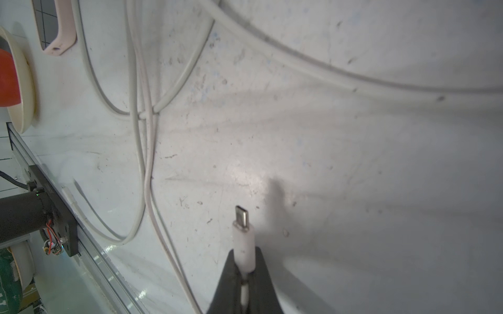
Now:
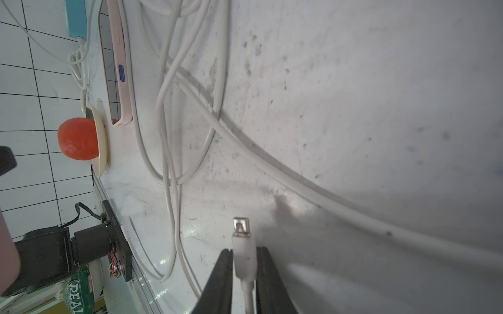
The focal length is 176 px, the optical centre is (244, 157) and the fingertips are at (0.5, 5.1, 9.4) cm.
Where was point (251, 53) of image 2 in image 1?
out of view
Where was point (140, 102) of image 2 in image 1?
[88, 14]
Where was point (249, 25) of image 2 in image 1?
out of view
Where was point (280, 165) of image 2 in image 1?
[303, 56]
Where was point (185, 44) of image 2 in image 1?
out of view
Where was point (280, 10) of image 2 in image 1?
out of view
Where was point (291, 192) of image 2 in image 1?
[314, 87]
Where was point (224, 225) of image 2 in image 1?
[215, 154]
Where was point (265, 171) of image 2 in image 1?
[285, 65]
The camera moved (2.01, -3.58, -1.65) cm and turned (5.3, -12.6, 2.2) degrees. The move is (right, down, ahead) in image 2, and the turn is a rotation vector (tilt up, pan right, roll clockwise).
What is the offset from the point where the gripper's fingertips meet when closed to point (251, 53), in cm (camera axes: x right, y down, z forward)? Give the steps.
Match in image 1: out of view, so can't triangulate
Depth ≈ 8.8 cm
Right of the camera ≈ 0.3 cm
Down from the camera ≈ -4.9 cm
From the fingertips = (right, down, depth) - fingertips = (0.3, -4.9, 8.8) - (0.5, 5.1, 9.4) = (-0.2, -10.0, -0.6) cm
Would closing now pinch that exact spot? no
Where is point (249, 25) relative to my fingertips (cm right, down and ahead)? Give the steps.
Match in image 1: out of view, so can't triangulate
Depth ≈ 8.7 cm
Right of the camera ≈ 0.2 cm
Down from the camera ≈ -6.1 cm
From the fingertips = (right, down, depth) - fingertips = (0.2, -6.1, 8.7) - (0.5, 5.1, 9.4) = (-0.3, -11.2, -0.7) cm
Would closing now pinch that exact spot? no
